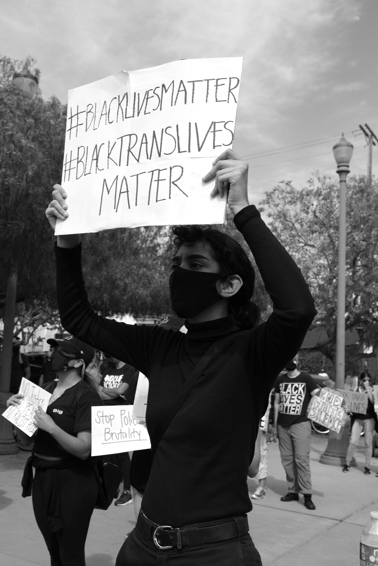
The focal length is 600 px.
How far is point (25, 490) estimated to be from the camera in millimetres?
4026

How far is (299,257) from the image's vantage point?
19.3 metres

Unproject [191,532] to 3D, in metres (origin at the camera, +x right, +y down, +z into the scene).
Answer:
(0.01, 0.77, 1.82)

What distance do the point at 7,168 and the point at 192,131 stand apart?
18.2 ft

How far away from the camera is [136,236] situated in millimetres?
11021

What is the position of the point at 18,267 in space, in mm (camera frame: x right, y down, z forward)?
(-2525, -233, 8938)

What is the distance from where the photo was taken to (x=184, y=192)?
84.1 inches

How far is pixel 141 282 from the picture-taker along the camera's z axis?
16.4 metres

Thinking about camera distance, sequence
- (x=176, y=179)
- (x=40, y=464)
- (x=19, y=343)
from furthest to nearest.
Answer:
(x=19, y=343) > (x=40, y=464) > (x=176, y=179)

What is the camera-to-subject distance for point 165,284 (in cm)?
1740

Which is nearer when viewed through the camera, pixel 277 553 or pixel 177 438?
pixel 177 438

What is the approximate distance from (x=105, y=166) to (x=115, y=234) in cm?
755

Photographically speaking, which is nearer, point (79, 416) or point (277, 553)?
point (79, 416)

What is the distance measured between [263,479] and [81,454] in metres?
4.92

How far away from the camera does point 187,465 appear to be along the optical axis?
1.88m

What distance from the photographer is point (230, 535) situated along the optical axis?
1.85m

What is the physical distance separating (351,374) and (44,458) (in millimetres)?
16765

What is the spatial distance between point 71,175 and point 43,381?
10962 mm

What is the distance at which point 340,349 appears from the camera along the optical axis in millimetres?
11514

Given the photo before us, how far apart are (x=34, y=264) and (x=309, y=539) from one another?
212 inches

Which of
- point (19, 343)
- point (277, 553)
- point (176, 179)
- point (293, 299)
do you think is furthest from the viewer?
point (19, 343)

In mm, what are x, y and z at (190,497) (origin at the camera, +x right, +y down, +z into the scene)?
(5, 667, 1847)

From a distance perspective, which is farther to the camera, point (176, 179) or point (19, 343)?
point (19, 343)
